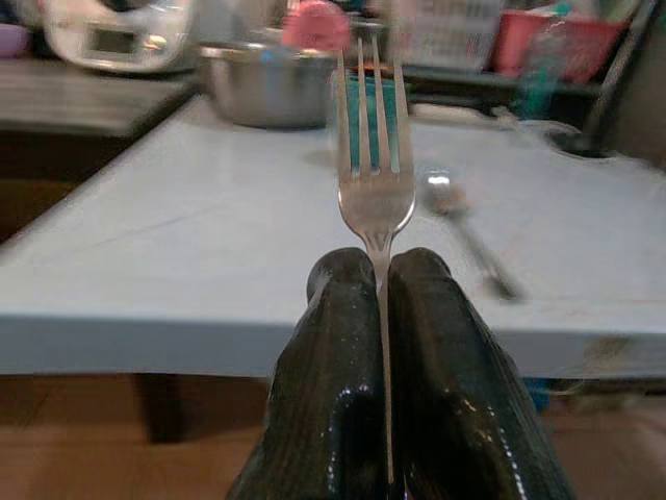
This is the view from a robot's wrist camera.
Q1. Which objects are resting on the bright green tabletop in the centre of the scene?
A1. The tabletop is white, not green.

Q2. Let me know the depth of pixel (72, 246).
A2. Approx. 27.8 cm.

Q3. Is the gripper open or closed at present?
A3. The gripper is closed, with a fork held between its fingers.

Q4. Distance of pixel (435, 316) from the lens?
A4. Approx. 6.8 cm.

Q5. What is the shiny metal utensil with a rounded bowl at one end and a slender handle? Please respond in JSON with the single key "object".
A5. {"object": "spoon"}

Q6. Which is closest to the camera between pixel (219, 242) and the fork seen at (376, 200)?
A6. The fork seen at (376, 200).

